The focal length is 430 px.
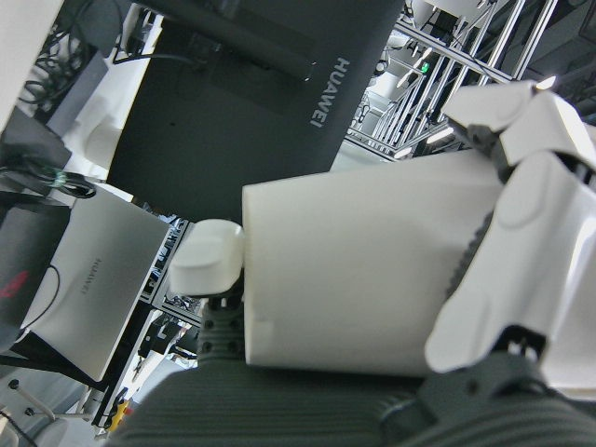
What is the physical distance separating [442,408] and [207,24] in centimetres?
57.8

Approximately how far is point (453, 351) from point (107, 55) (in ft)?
2.501

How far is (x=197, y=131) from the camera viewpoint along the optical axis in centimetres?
65.3

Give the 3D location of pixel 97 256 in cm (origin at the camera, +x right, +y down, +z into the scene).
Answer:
(-37.5, 5.5, 80.1)

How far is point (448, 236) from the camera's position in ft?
0.371

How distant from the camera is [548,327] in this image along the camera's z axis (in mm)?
81

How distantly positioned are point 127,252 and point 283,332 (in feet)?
2.399

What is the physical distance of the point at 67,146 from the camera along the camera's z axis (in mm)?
731

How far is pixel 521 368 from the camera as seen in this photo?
0.253 feet

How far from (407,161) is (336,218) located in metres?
0.027

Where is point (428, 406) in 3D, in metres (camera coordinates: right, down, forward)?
(0.025, 0.035, 0.083)

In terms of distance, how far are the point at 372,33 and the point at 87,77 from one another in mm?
431

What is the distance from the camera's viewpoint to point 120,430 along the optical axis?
9.5 cm

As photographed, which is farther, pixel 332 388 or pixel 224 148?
pixel 224 148

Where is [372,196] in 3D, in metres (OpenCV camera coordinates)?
(0.020, -0.008, 0.121)

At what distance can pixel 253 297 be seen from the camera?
0.120 metres

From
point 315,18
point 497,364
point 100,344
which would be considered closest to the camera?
point 497,364

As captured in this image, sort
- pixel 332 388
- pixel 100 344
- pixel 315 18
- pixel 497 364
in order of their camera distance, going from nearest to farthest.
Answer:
pixel 497 364, pixel 332 388, pixel 315 18, pixel 100 344

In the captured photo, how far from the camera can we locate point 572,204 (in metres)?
0.085

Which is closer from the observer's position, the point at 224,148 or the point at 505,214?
the point at 505,214

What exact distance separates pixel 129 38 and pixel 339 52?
38.7 centimetres

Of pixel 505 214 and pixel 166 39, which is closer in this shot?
pixel 505 214

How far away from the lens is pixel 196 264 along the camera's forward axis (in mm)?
132
